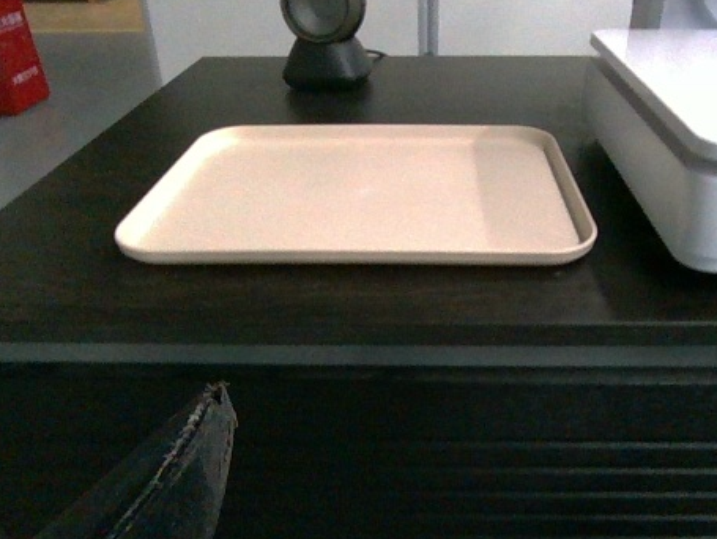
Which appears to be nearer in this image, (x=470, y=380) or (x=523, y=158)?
(x=470, y=380)

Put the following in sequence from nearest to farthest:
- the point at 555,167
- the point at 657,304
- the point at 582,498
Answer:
the point at 657,304, the point at 582,498, the point at 555,167

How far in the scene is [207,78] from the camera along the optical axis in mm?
767

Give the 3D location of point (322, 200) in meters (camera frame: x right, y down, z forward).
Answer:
(-0.025, -0.050, 0.467)

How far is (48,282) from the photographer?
39.7cm

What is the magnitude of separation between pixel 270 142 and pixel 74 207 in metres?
0.169

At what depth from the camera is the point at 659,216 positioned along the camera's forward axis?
0.355 metres

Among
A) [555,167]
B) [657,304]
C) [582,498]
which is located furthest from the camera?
[555,167]

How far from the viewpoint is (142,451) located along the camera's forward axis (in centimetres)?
8.6

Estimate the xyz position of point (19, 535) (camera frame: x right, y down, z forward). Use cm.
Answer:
(-22.3, 17.7, 45.0)

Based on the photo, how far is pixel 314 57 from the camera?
0.699 m

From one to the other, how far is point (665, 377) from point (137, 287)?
1.001ft

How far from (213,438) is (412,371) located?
0.861 ft

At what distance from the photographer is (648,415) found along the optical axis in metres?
0.344

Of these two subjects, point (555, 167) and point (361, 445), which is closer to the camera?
point (361, 445)

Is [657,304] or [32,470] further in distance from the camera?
[32,470]

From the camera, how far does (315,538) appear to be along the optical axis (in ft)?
1.364

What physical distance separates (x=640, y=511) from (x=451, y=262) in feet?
0.646

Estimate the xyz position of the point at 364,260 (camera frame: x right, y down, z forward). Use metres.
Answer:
(0.005, -0.005, 0.385)

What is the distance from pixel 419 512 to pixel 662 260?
0.710 ft

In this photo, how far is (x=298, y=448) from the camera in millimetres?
382

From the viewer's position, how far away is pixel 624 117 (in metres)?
0.423

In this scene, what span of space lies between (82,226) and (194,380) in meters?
0.158
